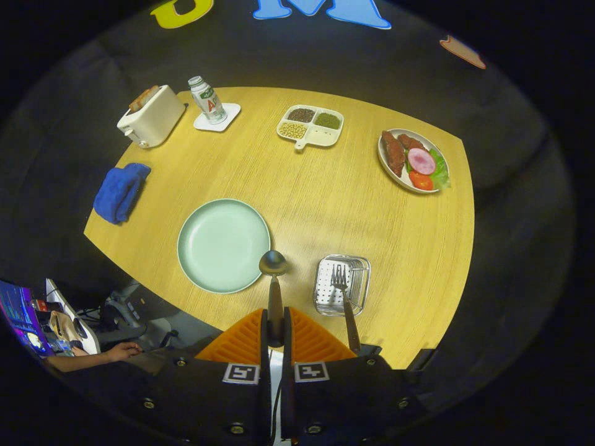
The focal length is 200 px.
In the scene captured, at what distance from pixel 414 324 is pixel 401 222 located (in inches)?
10.12

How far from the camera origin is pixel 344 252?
1.286ft

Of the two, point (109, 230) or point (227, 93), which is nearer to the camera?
point (109, 230)

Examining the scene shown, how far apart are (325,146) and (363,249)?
296 mm

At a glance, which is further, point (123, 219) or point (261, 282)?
point (123, 219)

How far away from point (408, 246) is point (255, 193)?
0.362m

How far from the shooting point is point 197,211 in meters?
0.398

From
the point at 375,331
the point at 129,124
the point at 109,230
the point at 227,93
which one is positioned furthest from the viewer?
the point at 227,93

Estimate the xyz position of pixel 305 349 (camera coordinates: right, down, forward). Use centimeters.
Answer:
(0.6, 7.3, 8.4)

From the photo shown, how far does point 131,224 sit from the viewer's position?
0.427 meters

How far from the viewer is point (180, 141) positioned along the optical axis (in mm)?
508

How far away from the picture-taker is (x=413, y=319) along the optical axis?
13.12 inches

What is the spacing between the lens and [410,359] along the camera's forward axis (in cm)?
29.8

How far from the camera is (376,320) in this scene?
34.0 centimetres

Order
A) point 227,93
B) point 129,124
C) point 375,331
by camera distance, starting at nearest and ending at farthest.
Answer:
point 375,331 → point 129,124 → point 227,93

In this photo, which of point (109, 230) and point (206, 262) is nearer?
point (206, 262)

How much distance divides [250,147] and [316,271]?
0.378m

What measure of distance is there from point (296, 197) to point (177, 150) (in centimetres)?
40.6

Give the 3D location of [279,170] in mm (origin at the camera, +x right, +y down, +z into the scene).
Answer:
(-40, -142, 457)

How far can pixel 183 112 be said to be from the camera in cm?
54.9

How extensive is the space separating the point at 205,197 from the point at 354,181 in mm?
347

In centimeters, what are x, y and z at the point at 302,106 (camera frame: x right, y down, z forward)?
(2.8, -39.6, 51.2)

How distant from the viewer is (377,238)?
39.8 centimetres
